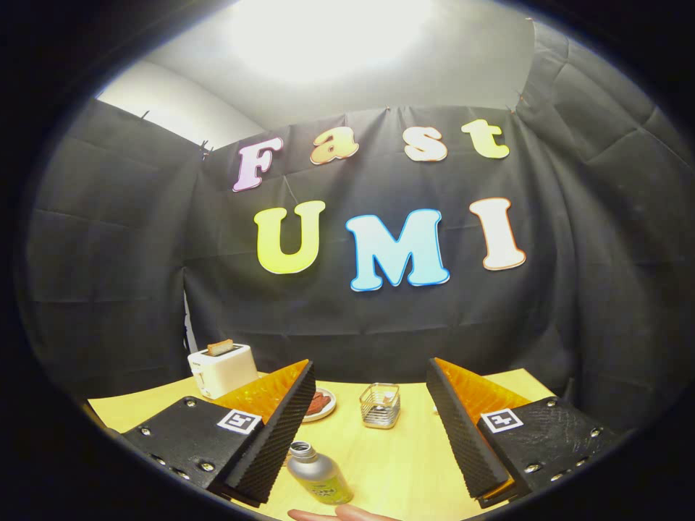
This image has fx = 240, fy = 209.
The distance from the camera to the small plate located at (321, 404) comes out to 0.490 metres.
From where the picture was taken, the toaster located at (222, 369) is about 0.515 metres away.
Of pixel (510, 140) and pixel (504, 417), the camera is closer to pixel (504, 417).
Measured point to point, pixel (292, 270) and the toaster located at (222, 369) are 0.493 metres apart.
